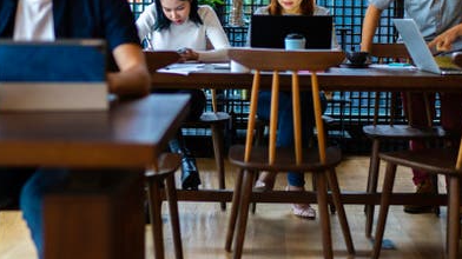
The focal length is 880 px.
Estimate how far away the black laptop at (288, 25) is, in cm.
381.6
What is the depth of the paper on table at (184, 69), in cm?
363.9
